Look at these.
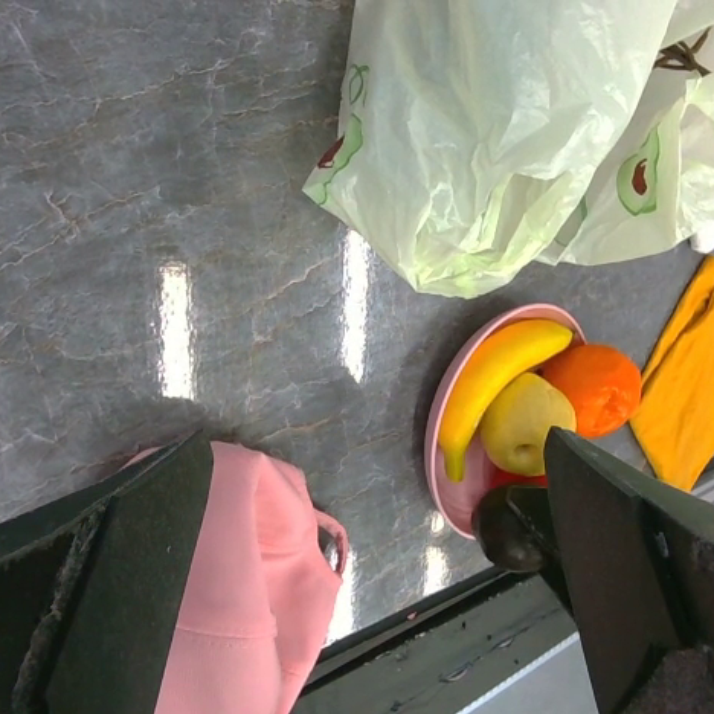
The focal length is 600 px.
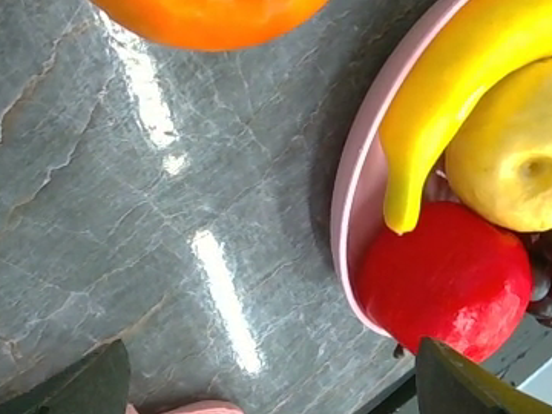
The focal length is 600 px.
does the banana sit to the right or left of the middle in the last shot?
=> right
